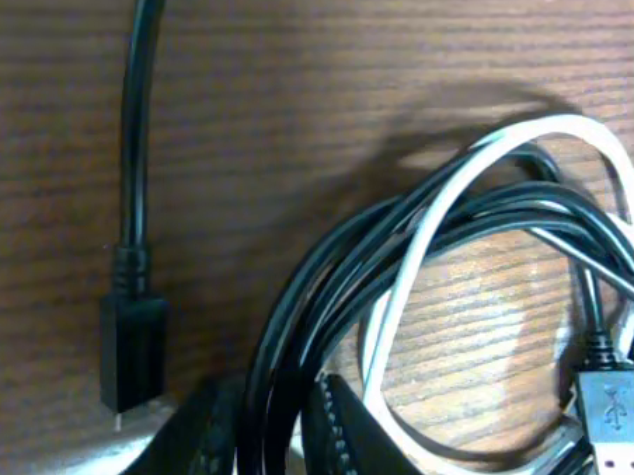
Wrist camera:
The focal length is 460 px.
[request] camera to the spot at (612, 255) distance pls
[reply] about 12.2 centimeters
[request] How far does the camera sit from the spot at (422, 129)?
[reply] about 10.5 centimeters
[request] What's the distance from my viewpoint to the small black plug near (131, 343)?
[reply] about 8.0 centimeters
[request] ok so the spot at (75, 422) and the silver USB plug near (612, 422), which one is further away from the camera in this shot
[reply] the silver USB plug near (612, 422)
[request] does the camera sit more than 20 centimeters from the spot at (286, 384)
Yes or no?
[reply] no
